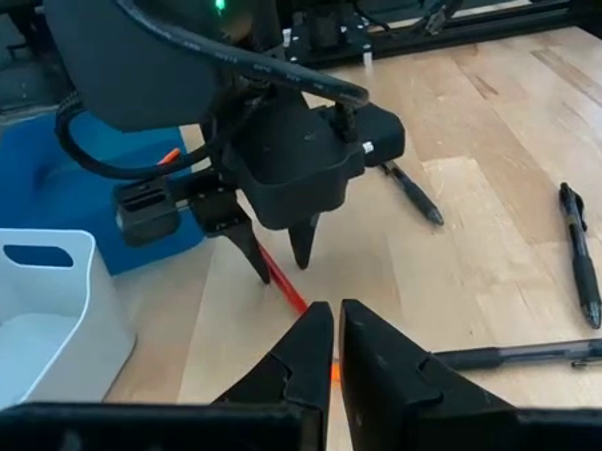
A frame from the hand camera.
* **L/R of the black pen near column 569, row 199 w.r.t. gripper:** right
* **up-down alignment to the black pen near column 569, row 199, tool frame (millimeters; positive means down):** 22
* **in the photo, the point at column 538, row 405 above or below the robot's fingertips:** below
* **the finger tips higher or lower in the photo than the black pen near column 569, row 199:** lower
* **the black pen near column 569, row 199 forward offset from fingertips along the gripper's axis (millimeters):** 216
